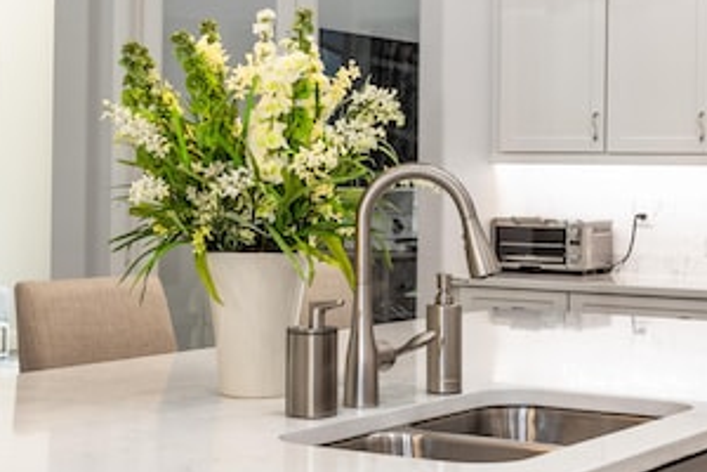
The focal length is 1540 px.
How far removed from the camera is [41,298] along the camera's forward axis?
9.52ft

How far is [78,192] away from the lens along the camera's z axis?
6.32 metres

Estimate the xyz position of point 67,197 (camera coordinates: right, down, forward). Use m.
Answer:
(-1.18, -0.16, 6.35)

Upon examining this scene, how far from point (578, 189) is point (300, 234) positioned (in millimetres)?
3464

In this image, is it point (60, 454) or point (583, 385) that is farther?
point (583, 385)

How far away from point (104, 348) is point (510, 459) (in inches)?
42.6

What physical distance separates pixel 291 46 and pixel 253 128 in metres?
0.15

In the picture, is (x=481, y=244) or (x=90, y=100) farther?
(x=90, y=100)

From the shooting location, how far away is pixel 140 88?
7.35 feet

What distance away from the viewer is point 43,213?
929 centimetres

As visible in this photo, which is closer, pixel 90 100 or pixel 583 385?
pixel 583 385

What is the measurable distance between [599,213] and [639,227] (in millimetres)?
161

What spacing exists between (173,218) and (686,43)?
3255mm

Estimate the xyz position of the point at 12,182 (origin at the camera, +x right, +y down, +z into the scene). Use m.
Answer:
(-2.01, -0.31, 9.12)

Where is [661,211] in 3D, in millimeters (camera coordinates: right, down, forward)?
(1101, -89, 5501)

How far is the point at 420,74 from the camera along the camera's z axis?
17.3 ft

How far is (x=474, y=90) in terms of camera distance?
5.40 m

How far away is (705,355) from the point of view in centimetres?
292

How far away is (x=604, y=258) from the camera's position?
17.5 feet

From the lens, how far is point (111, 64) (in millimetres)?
6325

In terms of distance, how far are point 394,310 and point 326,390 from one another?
3.43 meters

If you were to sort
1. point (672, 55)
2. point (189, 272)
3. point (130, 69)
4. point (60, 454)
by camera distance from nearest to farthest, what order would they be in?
1. point (60, 454)
2. point (130, 69)
3. point (672, 55)
4. point (189, 272)

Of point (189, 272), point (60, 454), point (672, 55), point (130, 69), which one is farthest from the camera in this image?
point (189, 272)
